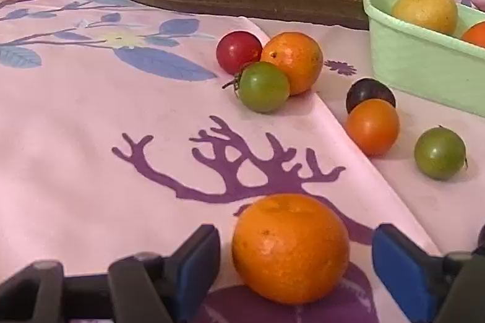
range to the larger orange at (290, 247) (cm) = 14
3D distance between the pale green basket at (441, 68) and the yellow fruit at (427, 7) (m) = 0.10
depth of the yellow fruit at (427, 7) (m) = 0.39
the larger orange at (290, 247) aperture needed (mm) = 39
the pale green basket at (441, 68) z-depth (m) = 0.32
